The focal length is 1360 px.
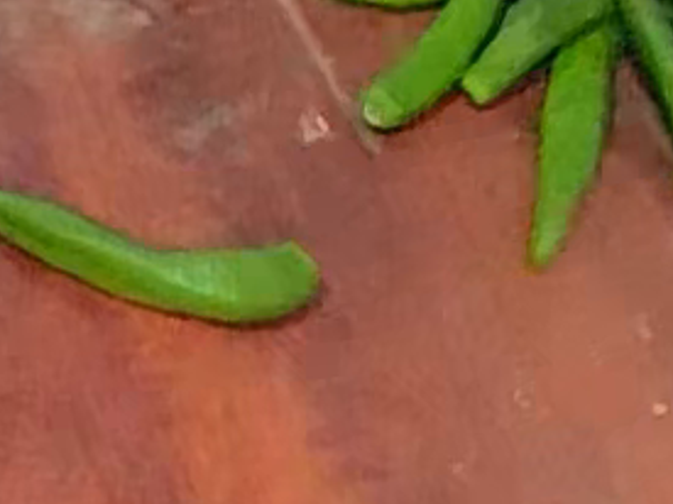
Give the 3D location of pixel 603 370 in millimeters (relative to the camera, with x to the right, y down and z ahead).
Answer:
(83, 37, 449)

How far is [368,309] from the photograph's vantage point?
0.46 metres

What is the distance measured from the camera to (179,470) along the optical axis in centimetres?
41.0

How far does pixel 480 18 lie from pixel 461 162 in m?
0.06

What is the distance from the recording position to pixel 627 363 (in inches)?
17.77

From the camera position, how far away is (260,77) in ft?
1.66

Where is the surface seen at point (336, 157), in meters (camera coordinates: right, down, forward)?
(-0.001, -0.034, 0.491)

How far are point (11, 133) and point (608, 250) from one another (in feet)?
0.69

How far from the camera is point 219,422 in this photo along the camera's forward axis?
421 mm

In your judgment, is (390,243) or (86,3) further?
(86,3)

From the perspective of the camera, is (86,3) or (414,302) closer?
(414,302)

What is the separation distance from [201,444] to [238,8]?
191 millimetres

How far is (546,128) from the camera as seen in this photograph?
499mm

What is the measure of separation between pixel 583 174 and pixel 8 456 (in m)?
0.22

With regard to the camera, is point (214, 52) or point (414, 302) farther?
point (214, 52)

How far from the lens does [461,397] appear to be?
0.44 meters

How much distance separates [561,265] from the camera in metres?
0.47

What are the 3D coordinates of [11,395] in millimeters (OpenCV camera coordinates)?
(-101, 45, 416)

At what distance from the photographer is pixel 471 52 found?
512mm

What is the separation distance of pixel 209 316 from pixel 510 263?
0.10m

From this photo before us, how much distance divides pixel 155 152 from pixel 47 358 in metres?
0.09
